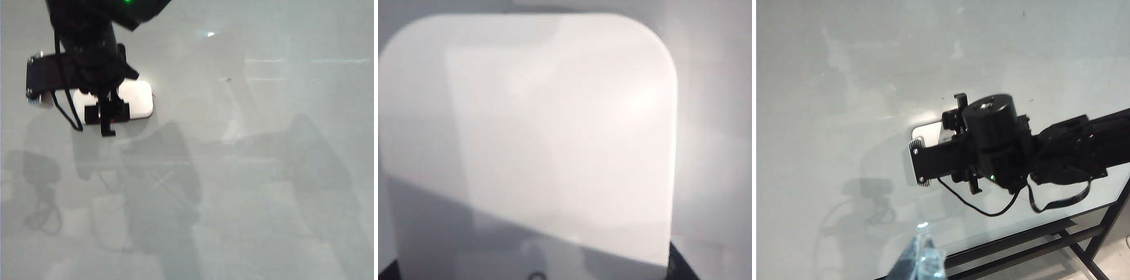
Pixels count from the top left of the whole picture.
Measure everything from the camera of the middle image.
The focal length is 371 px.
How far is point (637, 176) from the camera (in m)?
0.086
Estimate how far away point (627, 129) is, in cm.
8.4
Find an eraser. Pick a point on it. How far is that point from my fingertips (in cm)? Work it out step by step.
Where the fingertips would meet: at (544, 250), depth: about 9.6 cm
Eraser: at (527, 141), depth: about 8.3 cm
Forward = object depth - fingertip depth = 8.3 - 9.6 = -1.3 cm
Right of the fingertips: about -0.3 cm
Down from the fingertips: about -2.9 cm
Distance = sqrt(forward^2 + right^2 + down^2) = sqrt((-1.3)^2 + (-0.3)^2 + (-2.9)^2) = 3.2 cm
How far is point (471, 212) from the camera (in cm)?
8.6
